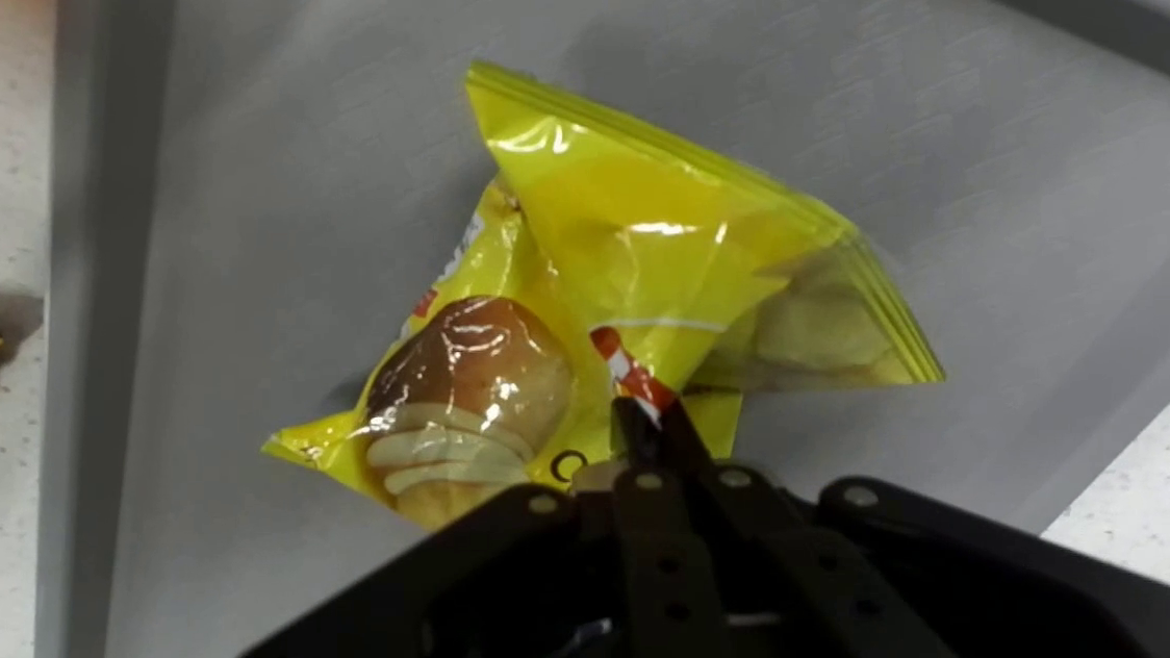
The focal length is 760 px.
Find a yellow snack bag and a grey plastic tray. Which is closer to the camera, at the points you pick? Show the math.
Yellow snack bag: pixel (723, 282), depth ≈ 14.8 cm
Grey plastic tray: pixel (275, 165), depth ≈ 20.1 cm
Depths: 14.8 < 20.1
Answer: yellow snack bag
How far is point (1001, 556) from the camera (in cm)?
10.2
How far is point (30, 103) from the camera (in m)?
0.196
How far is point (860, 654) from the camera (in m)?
0.079
